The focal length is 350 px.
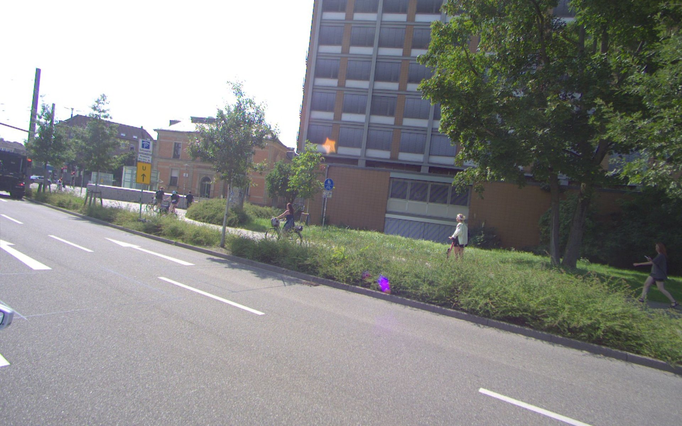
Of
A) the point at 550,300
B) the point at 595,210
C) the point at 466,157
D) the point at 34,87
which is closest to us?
the point at 550,300

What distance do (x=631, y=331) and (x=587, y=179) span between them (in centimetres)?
899

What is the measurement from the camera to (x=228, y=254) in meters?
10.6

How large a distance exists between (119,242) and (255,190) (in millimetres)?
43505

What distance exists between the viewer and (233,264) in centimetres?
951

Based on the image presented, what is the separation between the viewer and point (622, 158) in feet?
22.4

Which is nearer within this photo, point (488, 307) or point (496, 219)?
point (488, 307)

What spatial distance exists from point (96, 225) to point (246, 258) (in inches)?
345

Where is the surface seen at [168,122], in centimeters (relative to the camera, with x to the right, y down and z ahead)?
(-2898, -1608, 5848)

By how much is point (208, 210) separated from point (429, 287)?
17.7 m

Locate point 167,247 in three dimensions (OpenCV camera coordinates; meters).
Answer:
(-5.55, 0.77, 11.12)

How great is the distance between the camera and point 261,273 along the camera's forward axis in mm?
8633

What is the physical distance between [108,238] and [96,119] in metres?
10.8

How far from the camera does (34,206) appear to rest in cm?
1996

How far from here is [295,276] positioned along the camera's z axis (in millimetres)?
8857

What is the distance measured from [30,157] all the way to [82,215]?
44.2ft

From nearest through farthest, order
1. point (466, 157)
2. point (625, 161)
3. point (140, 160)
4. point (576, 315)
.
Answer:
point (576, 315) < point (625, 161) < point (466, 157) < point (140, 160)

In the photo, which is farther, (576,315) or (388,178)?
(388,178)

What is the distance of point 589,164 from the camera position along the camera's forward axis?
1181 cm

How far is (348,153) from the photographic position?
128 ft

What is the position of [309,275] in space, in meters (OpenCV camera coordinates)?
(-0.81, 1.26, 8.64)

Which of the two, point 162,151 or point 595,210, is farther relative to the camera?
point 162,151

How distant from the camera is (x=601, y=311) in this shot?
6.00 meters
